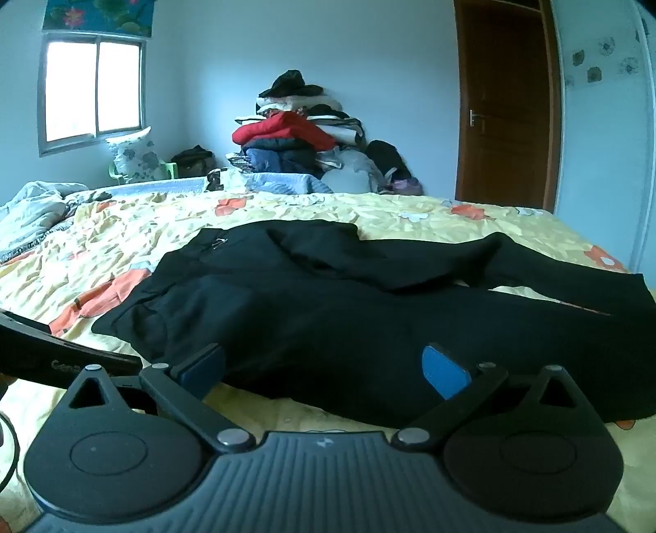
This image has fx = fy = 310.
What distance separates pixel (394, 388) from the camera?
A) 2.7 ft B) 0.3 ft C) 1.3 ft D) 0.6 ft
D
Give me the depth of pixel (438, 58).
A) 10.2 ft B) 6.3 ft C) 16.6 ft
B
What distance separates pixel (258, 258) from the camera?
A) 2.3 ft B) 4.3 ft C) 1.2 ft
C
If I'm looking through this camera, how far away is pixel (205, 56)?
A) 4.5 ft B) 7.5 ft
B
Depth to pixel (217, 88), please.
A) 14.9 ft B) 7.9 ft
B
